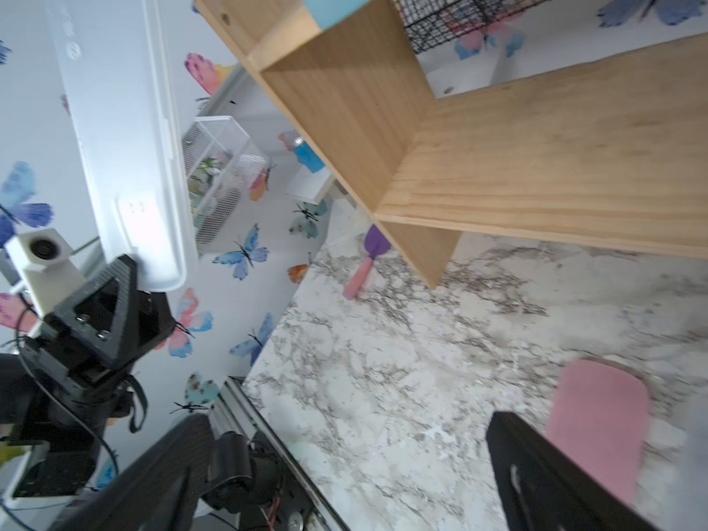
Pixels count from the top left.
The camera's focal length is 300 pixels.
Prompt: Pick the nearer of pixel (451, 274) and pixel (640, 177).
Response: Pretty sure it's pixel (640, 177).

Prompt: Say which is more distant from the camera: pixel (457, 183) or pixel (156, 197).
Response: Pixel (457, 183), I'd say.

Prompt: How far away does pixel (466, 283) sit from the point where this was shot?
Response: 51.8 cm, roughly.

